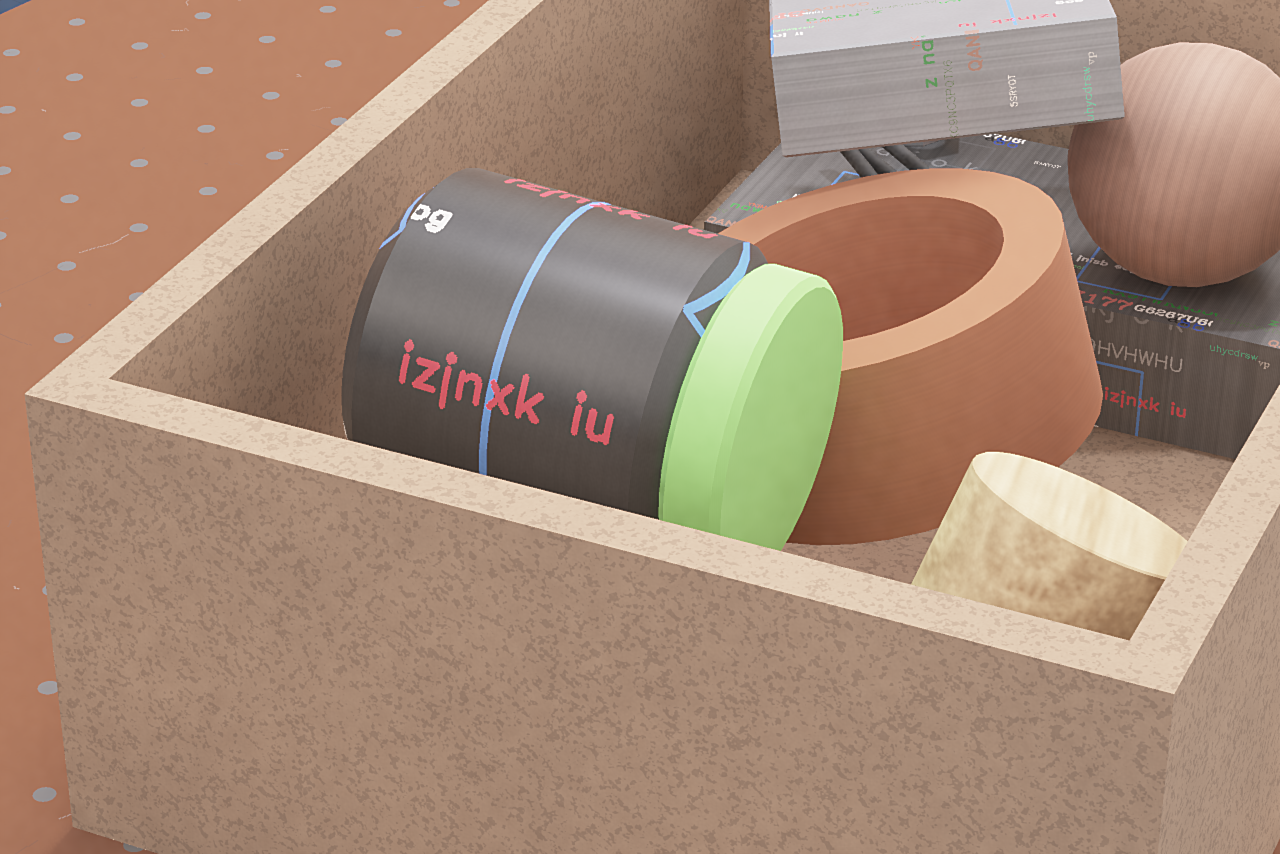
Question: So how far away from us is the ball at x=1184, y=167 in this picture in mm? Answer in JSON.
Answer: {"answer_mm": 902}

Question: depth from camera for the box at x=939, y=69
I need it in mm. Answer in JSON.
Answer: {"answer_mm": 886}

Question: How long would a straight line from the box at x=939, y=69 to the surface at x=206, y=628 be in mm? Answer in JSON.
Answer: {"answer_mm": 256}

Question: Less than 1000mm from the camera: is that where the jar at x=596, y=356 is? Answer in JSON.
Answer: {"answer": true}

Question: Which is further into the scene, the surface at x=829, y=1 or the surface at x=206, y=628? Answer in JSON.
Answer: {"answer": "surface at x=829, y=1"}

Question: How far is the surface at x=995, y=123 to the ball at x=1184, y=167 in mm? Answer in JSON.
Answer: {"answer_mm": 53}

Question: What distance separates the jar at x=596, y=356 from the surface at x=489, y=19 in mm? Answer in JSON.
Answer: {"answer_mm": 184}

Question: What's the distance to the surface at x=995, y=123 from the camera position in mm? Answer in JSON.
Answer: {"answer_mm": 891}

